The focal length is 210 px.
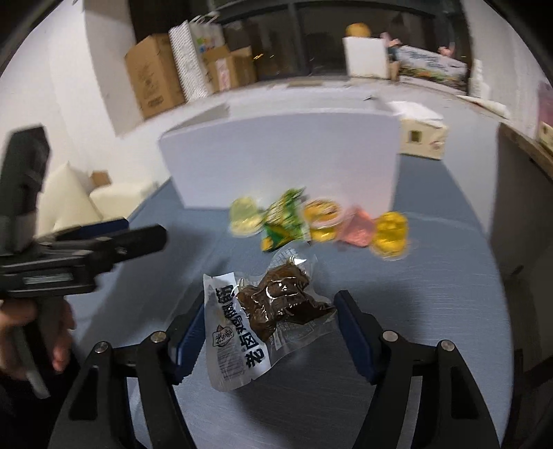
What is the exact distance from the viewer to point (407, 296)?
0.147m

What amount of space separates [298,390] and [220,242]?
0.563 ft

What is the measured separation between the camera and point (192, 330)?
3.07 inches

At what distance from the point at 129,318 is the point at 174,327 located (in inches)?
6.09

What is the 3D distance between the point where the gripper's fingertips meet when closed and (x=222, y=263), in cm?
9.7

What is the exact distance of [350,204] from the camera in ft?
0.715

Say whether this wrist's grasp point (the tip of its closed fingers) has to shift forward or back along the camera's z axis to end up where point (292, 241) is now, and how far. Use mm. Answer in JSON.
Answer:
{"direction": "forward", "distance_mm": 85}

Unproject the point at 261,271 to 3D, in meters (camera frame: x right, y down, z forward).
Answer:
(-0.010, 0.031, 0.195)

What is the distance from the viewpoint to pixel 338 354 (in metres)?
0.129

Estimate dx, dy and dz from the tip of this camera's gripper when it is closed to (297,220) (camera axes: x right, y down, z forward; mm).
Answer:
(21, -53, 66)

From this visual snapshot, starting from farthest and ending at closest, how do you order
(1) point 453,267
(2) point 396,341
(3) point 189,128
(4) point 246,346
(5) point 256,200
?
(5) point 256,200
(3) point 189,128
(1) point 453,267
(4) point 246,346
(2) point 396,341

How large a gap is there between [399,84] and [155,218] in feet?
2.091

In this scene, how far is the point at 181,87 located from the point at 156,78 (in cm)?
12.8

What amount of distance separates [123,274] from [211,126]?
21.0 cm

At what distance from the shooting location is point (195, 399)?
116mm

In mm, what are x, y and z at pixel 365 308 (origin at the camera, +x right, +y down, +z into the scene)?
(73, 55, 150)

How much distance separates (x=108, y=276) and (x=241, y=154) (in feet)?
0.787

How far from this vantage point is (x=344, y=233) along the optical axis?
183mm

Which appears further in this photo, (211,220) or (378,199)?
(211,220)

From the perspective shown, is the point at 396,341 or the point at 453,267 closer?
the point at 396,341

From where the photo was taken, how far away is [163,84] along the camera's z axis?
2.035 ft

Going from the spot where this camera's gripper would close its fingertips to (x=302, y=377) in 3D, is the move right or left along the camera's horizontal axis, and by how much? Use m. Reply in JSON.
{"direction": "right", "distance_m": 0.019}

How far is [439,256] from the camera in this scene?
0.538 ft

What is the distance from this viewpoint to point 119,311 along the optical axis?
7.20 inches

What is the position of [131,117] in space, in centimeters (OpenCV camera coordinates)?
(-65.0, -56.1, 70.1)

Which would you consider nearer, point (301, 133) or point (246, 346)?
point (246, 346)

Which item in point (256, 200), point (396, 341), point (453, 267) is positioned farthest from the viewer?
point (256, 200)
